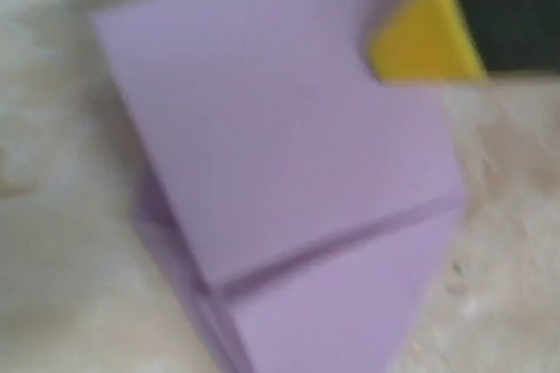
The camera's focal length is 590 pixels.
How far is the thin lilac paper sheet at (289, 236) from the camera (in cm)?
21.8
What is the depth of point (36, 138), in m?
0.207
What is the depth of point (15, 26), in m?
0.212
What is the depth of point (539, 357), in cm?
29.6
